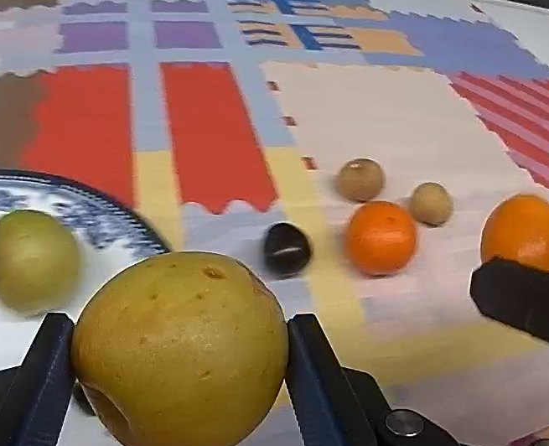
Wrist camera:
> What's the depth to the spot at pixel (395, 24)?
55.3 centimetres.
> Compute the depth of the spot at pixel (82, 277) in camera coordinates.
23.9 centimetres.
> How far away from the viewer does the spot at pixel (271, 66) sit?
43.1 centimetres.
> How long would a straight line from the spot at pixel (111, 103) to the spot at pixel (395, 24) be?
35.6 centimetres.
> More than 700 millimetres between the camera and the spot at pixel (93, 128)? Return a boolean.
False
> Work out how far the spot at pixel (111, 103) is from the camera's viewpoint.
35.7 centimetres.
